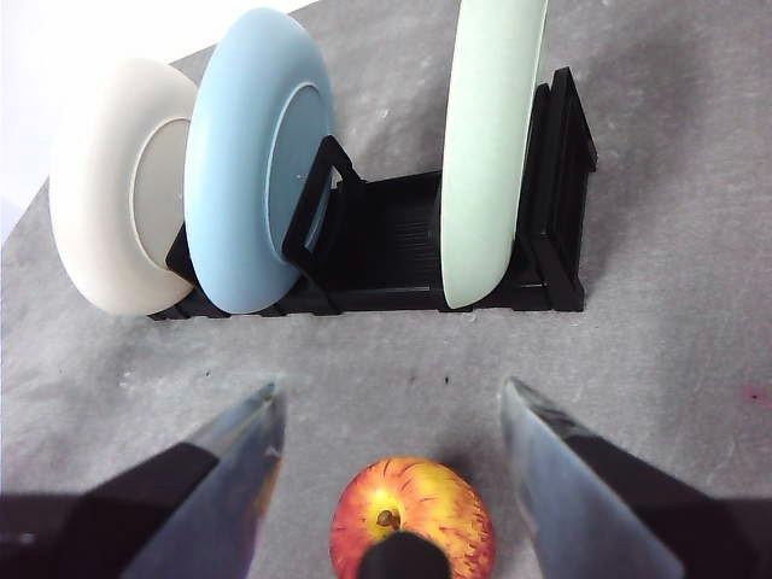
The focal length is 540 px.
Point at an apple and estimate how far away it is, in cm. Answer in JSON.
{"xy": [403, 493], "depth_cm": 24.5}
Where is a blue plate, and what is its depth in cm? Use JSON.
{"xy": [261, 120], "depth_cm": 29.3}
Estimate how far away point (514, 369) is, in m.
0.32
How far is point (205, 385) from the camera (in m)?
0.44
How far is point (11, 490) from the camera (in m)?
0.49
